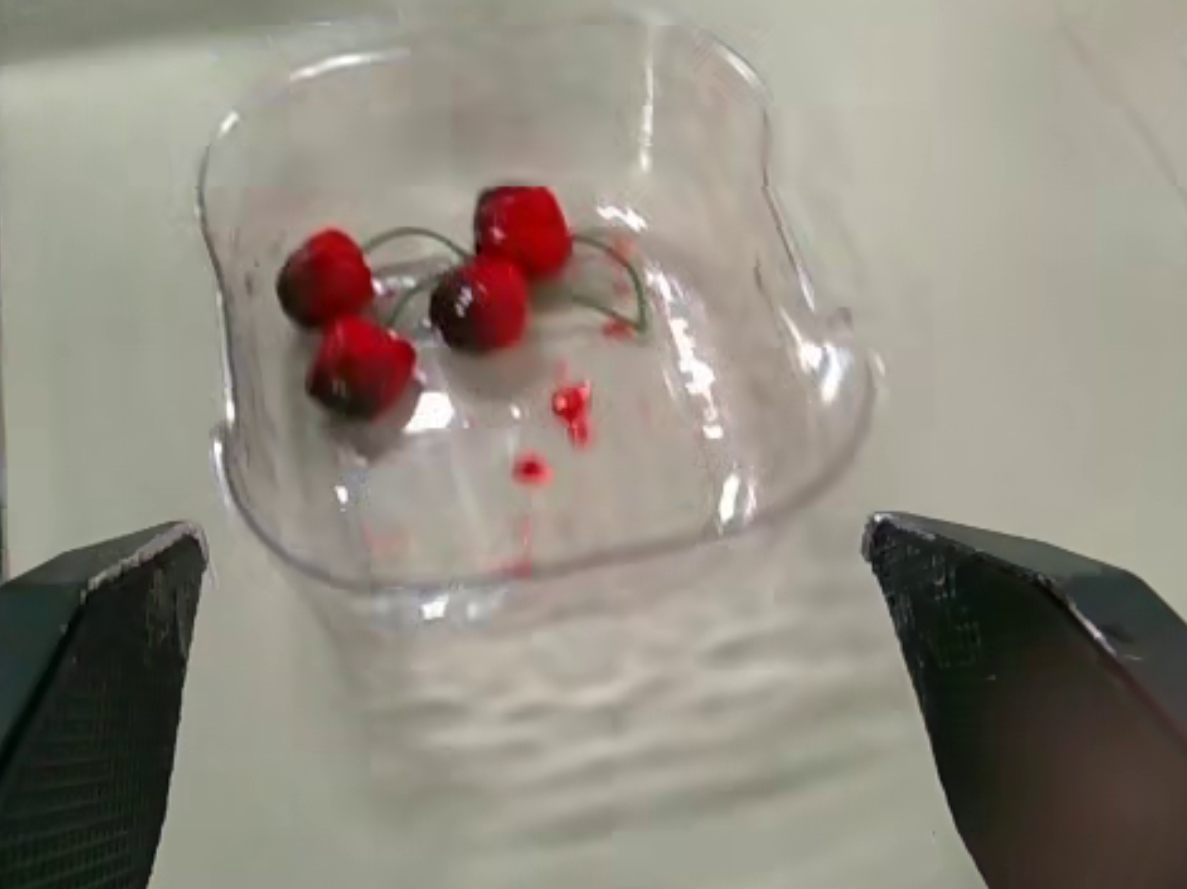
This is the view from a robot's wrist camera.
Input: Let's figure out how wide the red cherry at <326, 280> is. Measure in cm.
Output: 2.8 centimeters, roughly.
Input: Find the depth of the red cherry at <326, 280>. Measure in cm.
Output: 29.9 centimeters from the camera.
